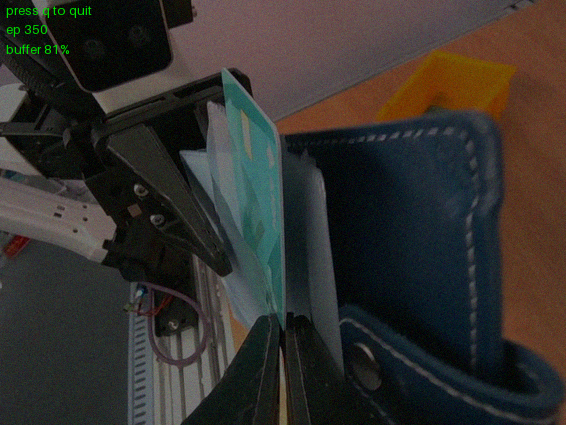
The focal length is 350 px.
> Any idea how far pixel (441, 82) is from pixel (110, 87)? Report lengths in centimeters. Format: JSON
{"answer_cm": 52.7}
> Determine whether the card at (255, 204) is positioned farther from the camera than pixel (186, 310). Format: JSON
{"answer": false}
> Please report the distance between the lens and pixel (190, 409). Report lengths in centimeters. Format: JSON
{"answer_cm": 45.2}
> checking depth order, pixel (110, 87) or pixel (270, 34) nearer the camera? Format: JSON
{"answer": "pixel (110, 87)"}
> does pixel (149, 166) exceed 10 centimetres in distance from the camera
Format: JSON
{"answer": true}
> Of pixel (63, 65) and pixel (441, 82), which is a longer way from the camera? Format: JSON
{"answer": "pixel (441, 82)"}
